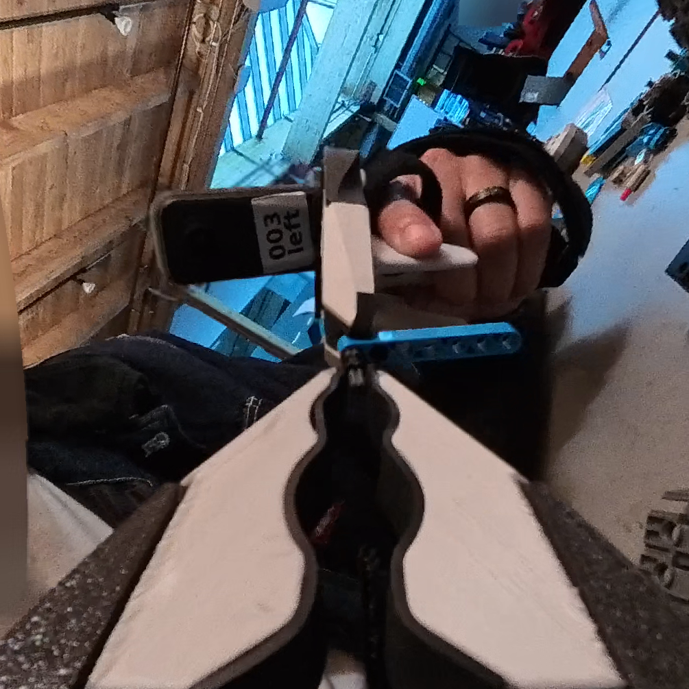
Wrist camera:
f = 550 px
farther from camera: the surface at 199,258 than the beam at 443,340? yes
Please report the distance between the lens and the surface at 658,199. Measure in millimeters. 353 mm
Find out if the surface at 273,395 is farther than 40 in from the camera no
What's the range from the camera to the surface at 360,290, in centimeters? 17.5 cm
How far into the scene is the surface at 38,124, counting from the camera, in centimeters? 422.0 cm
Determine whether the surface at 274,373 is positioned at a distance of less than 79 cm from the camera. yes
